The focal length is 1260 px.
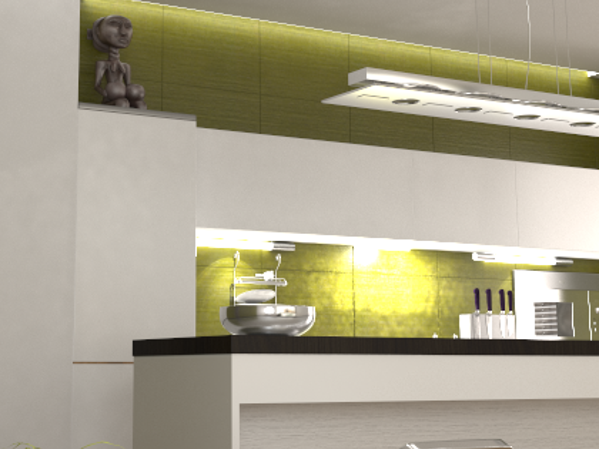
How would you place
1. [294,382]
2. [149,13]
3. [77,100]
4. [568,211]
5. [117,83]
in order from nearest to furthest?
[294,382]
[77,100]
[117,83]
[149,13]
[568,211]

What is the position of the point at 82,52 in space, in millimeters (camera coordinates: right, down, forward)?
(-960, -761, 5506)

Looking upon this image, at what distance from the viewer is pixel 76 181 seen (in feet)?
16.2

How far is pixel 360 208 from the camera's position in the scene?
5.83m

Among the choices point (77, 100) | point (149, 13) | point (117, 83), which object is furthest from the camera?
point (149, 13)

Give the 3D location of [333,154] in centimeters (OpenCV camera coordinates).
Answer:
(15, -32, 578)

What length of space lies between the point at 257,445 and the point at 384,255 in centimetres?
247

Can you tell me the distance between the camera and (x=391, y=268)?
6.31 m

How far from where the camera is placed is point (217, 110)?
5859mm

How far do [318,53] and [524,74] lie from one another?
1.35m

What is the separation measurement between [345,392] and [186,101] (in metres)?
2.26

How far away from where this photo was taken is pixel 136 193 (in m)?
5.07

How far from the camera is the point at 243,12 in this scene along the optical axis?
19.0 ft

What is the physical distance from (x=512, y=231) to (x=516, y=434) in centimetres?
196

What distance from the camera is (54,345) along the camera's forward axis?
15.8ft

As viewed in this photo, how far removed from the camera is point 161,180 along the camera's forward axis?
16.9ft

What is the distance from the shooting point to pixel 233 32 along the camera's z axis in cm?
595

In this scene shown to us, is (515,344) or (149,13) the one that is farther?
(149,13)

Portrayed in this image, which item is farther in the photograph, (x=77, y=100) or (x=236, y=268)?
(x=236, y=268)

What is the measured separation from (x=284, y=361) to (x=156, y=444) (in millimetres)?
573

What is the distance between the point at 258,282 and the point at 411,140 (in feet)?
4.03

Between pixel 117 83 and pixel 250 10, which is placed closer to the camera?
pixel 117 83

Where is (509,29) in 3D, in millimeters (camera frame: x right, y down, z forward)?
(1023, -953, 6176)
